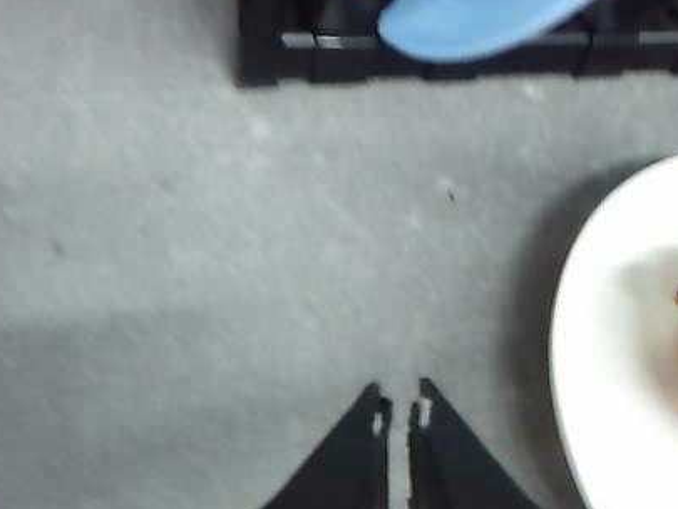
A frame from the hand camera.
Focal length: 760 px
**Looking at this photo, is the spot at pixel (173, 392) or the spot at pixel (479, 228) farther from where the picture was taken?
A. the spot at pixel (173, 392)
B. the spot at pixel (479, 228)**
B.

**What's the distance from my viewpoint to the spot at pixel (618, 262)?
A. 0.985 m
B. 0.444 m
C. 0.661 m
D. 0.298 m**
D.

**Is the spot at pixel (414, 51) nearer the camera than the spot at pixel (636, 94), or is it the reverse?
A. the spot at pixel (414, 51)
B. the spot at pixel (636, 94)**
A.

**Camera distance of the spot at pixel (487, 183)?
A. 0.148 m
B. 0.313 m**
B.

